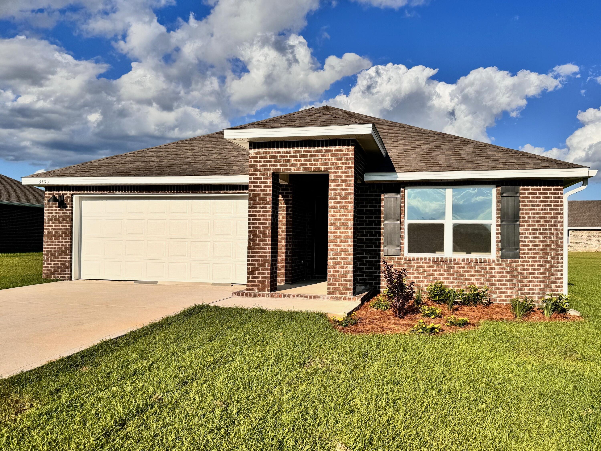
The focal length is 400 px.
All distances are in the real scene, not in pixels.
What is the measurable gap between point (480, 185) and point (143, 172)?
921cm

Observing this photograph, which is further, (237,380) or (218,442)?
(237,380)

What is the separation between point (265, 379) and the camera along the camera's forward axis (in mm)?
4070

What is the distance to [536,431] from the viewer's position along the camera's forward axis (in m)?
3.21

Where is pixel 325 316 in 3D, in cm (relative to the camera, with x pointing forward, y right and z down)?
(693, 43, 158)

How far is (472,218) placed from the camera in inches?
384

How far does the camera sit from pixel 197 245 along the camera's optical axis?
11367mm

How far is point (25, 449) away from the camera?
2816 millimetres

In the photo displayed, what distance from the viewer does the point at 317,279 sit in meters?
12.2

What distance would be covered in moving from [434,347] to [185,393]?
331cm

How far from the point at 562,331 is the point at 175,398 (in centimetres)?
621

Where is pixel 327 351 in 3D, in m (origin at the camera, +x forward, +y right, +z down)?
(5.04, 0.34, 1.59)

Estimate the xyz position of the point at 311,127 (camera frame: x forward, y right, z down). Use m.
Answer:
(8.35, 0.24, -2.04)

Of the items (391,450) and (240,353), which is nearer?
(391,450)

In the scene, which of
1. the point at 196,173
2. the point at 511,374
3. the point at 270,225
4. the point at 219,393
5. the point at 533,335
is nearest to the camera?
the point at 219,393

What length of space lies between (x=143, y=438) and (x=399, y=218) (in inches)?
321

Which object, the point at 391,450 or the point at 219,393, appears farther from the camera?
the point at 219,393

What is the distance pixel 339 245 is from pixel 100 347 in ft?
16.7

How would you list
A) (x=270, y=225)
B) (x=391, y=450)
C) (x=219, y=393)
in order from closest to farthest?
(x=391, y=450) → (x=219, y=393) → (x=270, y=225)

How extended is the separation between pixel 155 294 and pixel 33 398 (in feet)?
19.6

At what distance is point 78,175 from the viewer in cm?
1195

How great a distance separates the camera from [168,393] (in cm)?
372

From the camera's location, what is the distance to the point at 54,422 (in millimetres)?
3186
